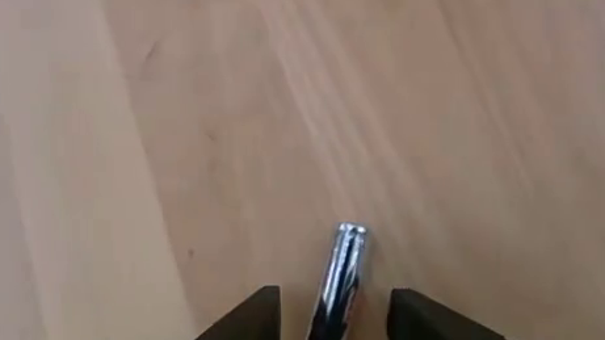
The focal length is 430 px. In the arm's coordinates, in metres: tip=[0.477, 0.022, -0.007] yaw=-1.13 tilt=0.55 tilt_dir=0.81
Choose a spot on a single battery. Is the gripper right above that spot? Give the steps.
Single battery: at (332, 310)
Where the gripper would land: (346, 303)
Gap right in the image ≈ -0.001 m
Gap up in the image ≈ -0.002 m
Image right, in the arm's axes = (cos(yaw), sin(yaw)) = (cos(-1.13), sin(-1.13)) = (0.427, -0.904)
Image up, in the arm's axes = (-sin(yaw), cos(yaw)) = (0.904, 0.427)
Move = gap right · image right + gap up · image up = -0.001 · (0.427, -0.904) + (-0.002) · (0.904, 0.427) = (-0.002, 0.000) m
New position = tip + move = (0.477, 0.022) + (-0.002, 0.000) = (0.475, 0.022) m
Length of the move = √((-0.002)² + 0.000²) = 0.002 m
Lined up (within 0.02 m)? 0.002 < 0.02, so yes
